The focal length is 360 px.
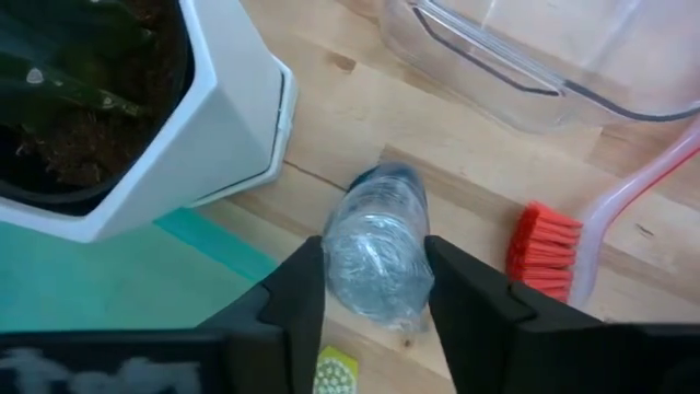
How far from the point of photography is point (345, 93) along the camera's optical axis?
0.26 m

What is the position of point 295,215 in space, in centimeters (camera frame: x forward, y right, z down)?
(26.0, -3.8, 1.5)

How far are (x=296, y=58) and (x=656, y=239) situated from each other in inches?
10.91

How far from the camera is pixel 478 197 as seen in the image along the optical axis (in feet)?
0.81

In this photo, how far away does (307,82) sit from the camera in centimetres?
25.7

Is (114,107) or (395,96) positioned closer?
(114,107)

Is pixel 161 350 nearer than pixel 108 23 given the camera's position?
Yes

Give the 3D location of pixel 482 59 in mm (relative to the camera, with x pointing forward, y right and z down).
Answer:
(245, 93, -93)

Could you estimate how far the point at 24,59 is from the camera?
0.11m

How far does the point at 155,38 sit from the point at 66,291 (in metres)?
0.25

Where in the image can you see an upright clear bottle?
(376,251)

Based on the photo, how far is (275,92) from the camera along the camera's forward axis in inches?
8.83

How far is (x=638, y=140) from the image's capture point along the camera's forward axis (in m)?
0.24

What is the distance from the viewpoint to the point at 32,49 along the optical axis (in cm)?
10.7

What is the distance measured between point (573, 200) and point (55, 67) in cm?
28.3

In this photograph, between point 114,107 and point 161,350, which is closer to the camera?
point 161,350

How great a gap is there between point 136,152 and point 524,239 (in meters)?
0.22

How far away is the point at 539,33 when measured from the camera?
241 mm
